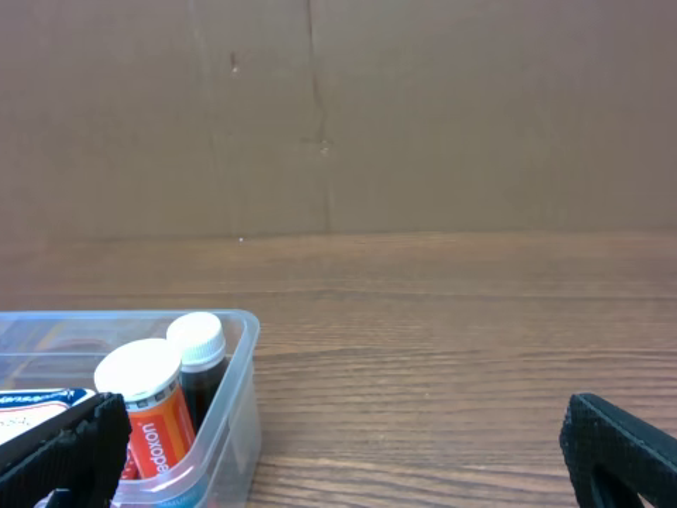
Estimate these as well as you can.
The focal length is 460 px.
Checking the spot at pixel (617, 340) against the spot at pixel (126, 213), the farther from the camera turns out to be the spot at pixel (126, 213).
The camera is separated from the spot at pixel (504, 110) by 0.543 metres.
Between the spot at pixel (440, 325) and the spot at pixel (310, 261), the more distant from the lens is the spot at pixel (310, 261).
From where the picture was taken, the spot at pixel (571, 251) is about 0.547 metres away.
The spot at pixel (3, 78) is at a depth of 0.601 metres.
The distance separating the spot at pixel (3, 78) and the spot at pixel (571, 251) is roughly 0.763 metres.
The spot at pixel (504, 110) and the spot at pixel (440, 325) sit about 0.280 metres from each other.
